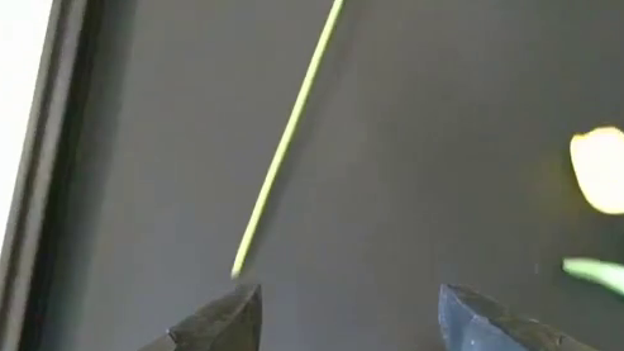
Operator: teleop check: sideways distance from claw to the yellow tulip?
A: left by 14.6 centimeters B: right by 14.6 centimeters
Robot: B
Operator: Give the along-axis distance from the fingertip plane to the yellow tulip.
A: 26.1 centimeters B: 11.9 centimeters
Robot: B
